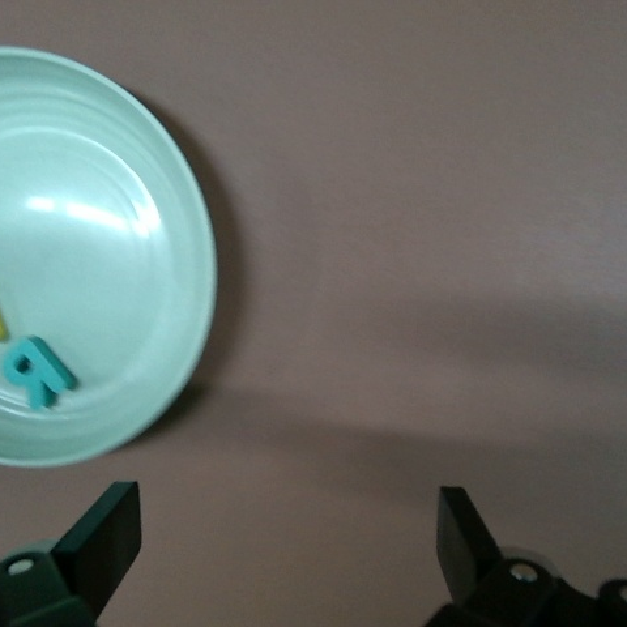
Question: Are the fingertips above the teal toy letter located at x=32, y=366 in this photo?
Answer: No.

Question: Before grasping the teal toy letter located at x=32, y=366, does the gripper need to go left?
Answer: yes

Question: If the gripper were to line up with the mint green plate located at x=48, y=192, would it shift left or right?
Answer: Confirmed: left.

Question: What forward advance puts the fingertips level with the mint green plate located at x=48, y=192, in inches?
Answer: Approximately 4.1 in.

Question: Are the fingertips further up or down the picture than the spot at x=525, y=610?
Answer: In the picture, the fingertips appear further up.

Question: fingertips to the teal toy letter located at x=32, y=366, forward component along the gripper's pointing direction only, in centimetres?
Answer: 10.8 cm.

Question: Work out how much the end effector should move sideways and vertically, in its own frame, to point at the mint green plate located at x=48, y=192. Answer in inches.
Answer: Shift 5.1 in left and 4.7 in up.

